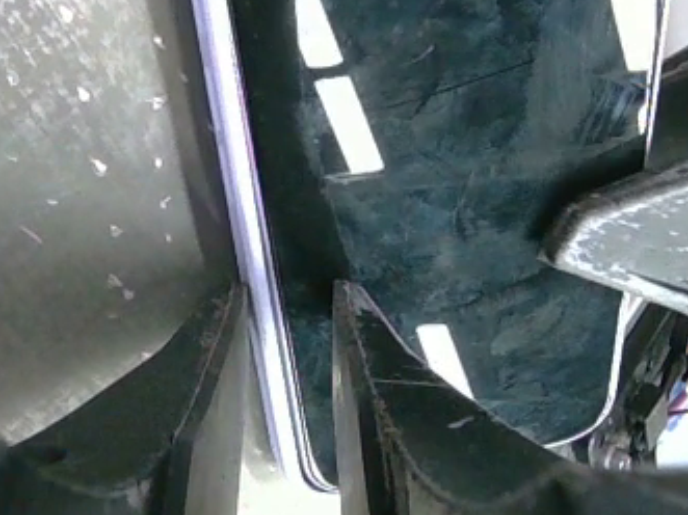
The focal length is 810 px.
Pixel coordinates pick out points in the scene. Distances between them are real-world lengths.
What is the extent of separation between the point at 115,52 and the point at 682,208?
10.0cm

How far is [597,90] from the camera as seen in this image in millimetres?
144

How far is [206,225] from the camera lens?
0.141 m

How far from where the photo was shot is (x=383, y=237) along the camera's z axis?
0.149 metres

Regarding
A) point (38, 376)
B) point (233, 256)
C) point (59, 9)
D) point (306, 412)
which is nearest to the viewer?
point (59, 9)

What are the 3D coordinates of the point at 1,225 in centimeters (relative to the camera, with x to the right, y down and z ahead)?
(-4.8, -0.4, 11.0)

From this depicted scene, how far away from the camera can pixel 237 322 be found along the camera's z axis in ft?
0.419

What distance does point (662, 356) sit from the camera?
0.371 meters

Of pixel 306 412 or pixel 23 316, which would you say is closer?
pixel 23 316

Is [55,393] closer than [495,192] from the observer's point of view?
Yes

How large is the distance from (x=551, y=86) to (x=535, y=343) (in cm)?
5.7

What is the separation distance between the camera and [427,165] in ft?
0.470

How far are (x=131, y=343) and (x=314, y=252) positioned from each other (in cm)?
3.6

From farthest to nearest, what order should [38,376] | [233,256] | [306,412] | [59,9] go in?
[306,412] → [233,256] → [38,376] → [59,9]

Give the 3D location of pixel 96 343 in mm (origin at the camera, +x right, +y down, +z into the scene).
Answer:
(-41, 14, 132)

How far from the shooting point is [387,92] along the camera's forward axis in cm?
13.4

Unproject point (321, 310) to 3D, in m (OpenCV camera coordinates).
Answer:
(-0.005, 0.010, 0.155)

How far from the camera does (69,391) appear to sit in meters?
0.131

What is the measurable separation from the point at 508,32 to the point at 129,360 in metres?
0.084

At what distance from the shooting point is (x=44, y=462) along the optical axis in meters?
0.069

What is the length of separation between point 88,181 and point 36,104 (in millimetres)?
15

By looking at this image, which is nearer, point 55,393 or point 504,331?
point 55,393

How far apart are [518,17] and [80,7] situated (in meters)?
0.069
